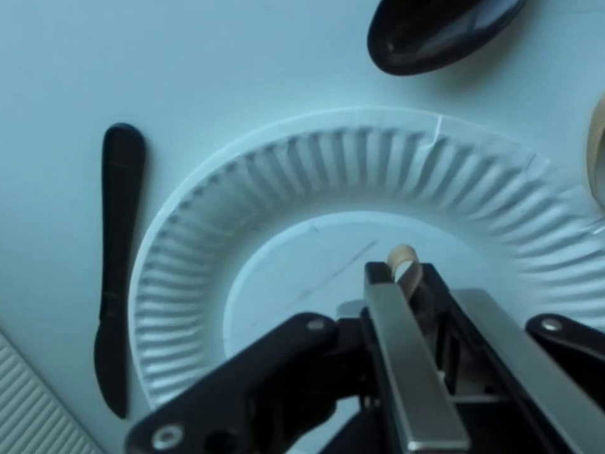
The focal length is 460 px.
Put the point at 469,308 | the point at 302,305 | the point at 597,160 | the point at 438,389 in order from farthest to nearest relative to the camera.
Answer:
the point at 302,305 → the point at 597,160 → the point at 469,308 → the point at 438,389

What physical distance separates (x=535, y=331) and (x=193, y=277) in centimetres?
15.0

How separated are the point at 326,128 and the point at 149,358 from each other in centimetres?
15.1

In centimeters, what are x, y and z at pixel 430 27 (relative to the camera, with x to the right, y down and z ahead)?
(4.1, -6.4, 14.8)

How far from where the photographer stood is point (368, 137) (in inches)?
6.75

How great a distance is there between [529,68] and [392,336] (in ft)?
0.361

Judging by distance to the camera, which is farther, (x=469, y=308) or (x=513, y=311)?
(x=513, y=311)

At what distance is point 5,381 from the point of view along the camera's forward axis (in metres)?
0.286

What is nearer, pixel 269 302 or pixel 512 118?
pixel 512 118

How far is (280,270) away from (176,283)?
4.9cm

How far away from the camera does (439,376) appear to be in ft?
0.297

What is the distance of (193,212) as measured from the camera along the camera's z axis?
0.198 m

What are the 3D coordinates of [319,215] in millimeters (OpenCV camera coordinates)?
(8, -5, 200)

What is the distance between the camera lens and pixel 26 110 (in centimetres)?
21.3

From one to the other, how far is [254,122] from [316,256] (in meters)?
0.065

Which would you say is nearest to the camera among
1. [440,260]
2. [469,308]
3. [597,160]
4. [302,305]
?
[469,308]

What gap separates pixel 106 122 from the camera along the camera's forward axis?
0.206 metres

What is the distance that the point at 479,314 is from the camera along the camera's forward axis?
124 millimetres

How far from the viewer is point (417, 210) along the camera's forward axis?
0.189 m

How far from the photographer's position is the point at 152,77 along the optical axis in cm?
19.2

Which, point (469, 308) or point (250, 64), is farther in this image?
point (250, 64)

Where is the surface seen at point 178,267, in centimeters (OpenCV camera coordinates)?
(-5.7, 1.9, 21.2)

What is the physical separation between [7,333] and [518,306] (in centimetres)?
29.2
